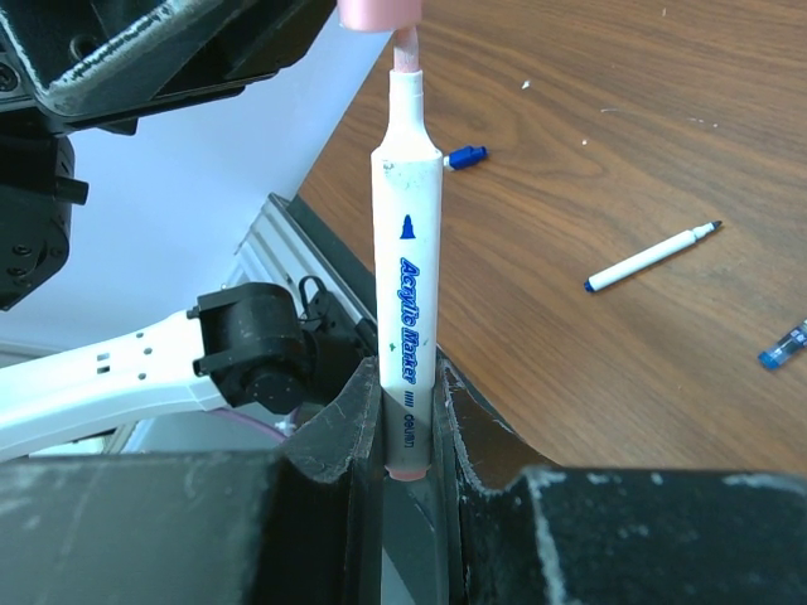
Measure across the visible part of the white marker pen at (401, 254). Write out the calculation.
Actual size ≈ 1.3 cm
Edges: (375, 255), (438, 253)
Size in pixels = √((438 - 375)² + (255 - 253)²) = 63 px
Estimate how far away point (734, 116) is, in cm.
30.4
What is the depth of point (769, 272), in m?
0.273
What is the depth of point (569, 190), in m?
0.367
